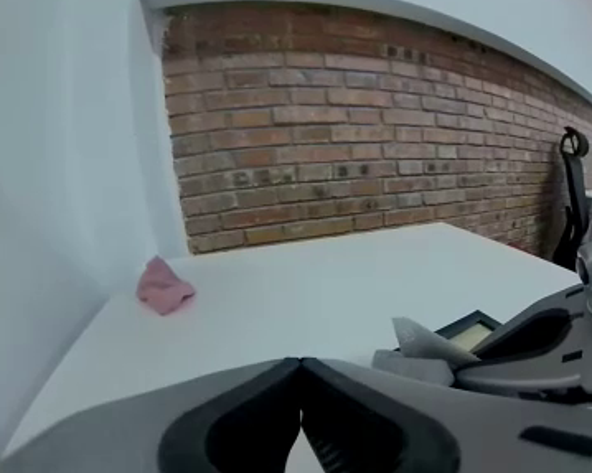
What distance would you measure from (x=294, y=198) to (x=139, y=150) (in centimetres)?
45.1

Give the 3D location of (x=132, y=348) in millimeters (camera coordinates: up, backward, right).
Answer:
(-136, -255, -199)

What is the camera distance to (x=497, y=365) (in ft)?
0.420

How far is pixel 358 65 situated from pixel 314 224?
1.796 feet

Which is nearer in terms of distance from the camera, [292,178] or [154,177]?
[154,177]

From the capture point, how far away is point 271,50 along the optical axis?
24.97 inches

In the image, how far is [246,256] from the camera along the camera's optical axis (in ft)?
1.733

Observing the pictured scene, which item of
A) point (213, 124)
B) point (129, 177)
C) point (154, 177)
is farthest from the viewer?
point (213, 124)

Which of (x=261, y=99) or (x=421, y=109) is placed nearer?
(x=261, y=99)

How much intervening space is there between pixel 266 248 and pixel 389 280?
294mm

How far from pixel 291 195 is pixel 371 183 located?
282 millimetres

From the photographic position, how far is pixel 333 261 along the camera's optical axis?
1.536ft

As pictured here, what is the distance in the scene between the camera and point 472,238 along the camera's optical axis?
1.711 feet

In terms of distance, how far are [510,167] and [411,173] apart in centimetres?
62.8

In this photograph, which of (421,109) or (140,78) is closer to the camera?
(140,78)

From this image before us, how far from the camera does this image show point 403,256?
18.18 inches

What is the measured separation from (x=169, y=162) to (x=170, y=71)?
0.266m

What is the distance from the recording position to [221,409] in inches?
2.49

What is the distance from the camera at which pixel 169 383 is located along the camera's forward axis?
8.17 inches

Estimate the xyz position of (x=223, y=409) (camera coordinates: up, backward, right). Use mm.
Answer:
(-51, -63, -22)

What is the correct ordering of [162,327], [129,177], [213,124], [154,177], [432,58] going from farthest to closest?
[432,58] > [213,124] > [154,177] > [129,177] > [162,327]

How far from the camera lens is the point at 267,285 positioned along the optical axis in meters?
0.394

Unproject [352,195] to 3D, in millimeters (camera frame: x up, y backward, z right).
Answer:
(137, -808, 186)
